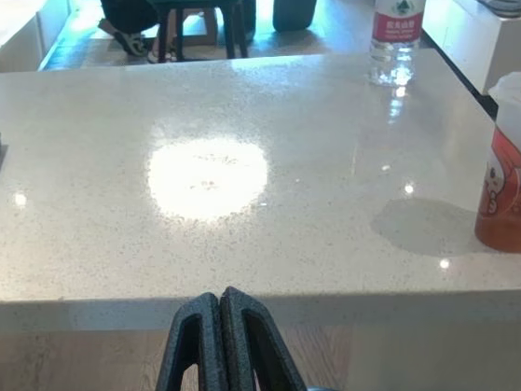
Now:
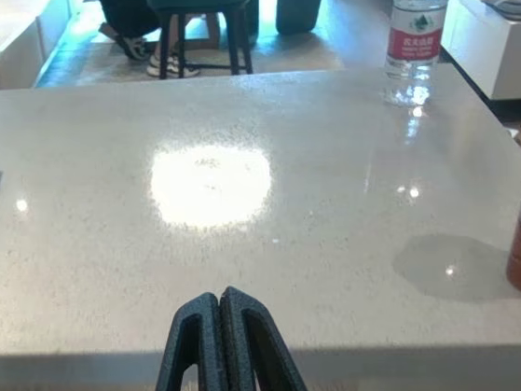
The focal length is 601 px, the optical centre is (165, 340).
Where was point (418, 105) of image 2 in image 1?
[401, 86]
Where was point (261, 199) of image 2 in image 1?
[251, 168]
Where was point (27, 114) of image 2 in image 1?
[30, 94]
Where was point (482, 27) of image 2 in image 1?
[474, 23]
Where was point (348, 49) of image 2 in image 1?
[343, 46]
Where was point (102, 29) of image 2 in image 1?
[101, 25]
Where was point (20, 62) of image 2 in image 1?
[21, 55]
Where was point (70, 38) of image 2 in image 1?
[69, 34]
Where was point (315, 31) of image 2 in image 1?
[311, 28]
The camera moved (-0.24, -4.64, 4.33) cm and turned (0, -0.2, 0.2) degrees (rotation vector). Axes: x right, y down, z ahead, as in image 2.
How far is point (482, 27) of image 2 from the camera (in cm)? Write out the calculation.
In image 1: (474, 23)
Lens distortion: too large to triangulate
Depth by eye ≈ 252.1 cm
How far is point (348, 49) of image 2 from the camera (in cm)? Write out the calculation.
In image 1: (343, 46)
Lens distortion: small
With the camera's turn undone = (343, 46) rotated by (0, 0.2, -0.2) degrees = (344, 45)
Disparity in x = 344 − 348 = -4 px, too small to triangulate
Depth by eye ≈ 321.1 cm
